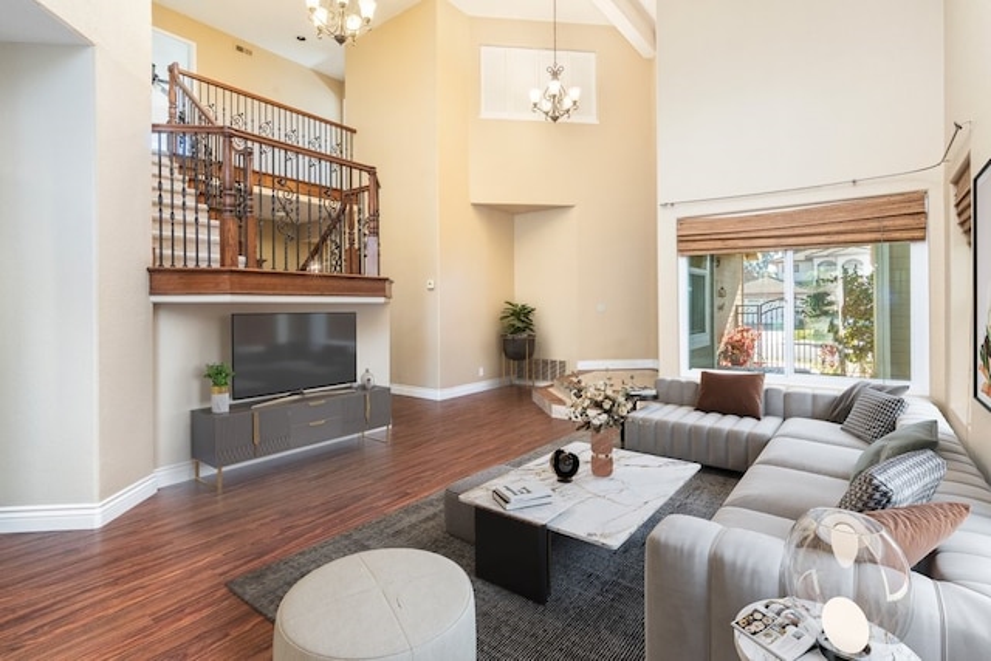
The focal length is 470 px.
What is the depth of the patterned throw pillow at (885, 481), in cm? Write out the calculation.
Opposite edges: (847, 488), (945, 473)
Real size ~ 36.9 cm
Size in the image = sqrt((945 - 847)**2 + (488 - 473)**2) = 99 px
Distance = focal length * real size / size in the image = 470 * 36.9 / 99 = 175.2 cm
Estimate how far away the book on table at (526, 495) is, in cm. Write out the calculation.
Opposite edges: (493, 497), (553, 494)
Real size ~ 28.6 cm
Size in the image = sqrt((553 - 493)**2 + (497 - 494)**2) = 60 px
Distance = focal length * real size / size in the image = 470 * 28.6 / 60 = 224.0 cm
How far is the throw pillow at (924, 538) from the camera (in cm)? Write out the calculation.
Opposite edges: (905, 558), (968, 505)
Real size ~ 24.6 cm
Size in the image = sqrt((968 - 905)**2 + (558 - 505)**2) = 82 px
Distance = focal length * real size / size in the image = 470 * 24.6 / 82 = 141.0 cm
